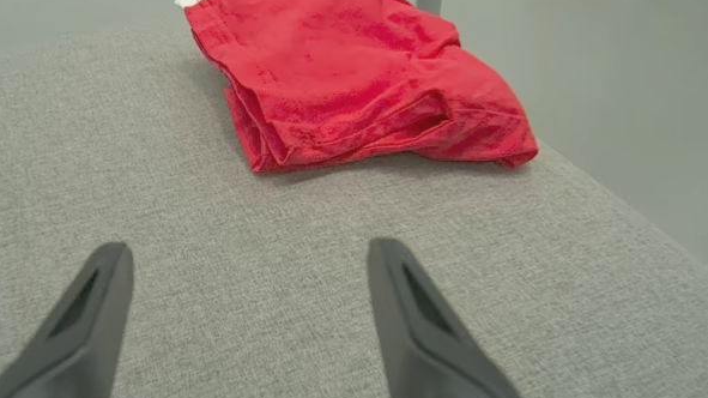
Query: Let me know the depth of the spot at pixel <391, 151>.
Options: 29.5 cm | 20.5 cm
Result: 29.5 cm
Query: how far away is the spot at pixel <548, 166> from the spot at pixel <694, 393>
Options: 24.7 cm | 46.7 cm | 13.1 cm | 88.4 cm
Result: 13.1 cm
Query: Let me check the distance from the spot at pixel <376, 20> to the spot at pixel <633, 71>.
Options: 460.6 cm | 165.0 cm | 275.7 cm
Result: 165.0 cm
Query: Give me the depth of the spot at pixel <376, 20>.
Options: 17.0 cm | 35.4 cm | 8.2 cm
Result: 35.4 cm
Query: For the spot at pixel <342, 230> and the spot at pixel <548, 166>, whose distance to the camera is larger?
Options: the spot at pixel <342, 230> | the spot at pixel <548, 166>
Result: the spot at pixel <548, 166>
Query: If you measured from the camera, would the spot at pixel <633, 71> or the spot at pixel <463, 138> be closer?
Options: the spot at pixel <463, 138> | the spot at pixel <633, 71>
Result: the spot at pixel <463, 138>
